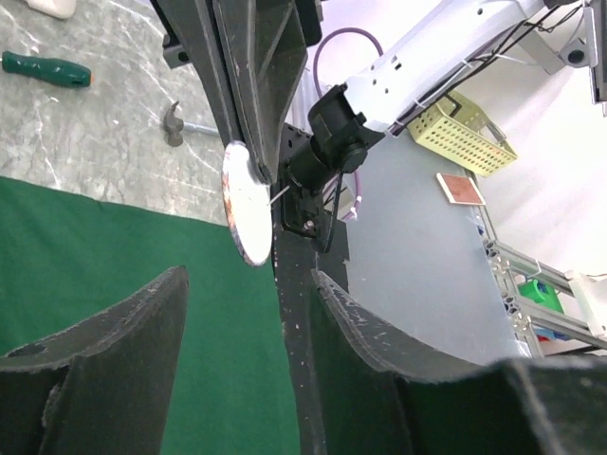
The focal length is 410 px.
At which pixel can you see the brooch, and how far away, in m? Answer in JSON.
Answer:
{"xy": [247, 203], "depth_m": 0.136}

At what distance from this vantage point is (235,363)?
0.399m

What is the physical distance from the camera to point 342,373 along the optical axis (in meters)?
0.089

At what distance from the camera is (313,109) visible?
51.9 cm

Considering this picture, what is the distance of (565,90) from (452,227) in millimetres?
623

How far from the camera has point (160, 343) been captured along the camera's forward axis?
4.34 inches

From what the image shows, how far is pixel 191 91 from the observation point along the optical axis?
0.571 meters

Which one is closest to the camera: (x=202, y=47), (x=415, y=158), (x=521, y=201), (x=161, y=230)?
(x=202, y=47)

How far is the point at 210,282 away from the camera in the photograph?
42.9 centimetres

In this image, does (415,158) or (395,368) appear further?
(415,158)

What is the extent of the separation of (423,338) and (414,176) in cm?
35.7

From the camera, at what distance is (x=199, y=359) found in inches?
14.91

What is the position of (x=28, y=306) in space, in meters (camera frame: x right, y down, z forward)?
(-0.223, 0.064, 0.310)

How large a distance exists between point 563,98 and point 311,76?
2.574 feet

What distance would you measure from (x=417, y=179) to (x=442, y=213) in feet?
0.270

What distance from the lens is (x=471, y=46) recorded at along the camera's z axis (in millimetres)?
427

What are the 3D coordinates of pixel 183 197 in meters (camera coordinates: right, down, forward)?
(-0.141, -0.035, 0.468)

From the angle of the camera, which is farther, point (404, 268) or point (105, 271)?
point (404, 268)
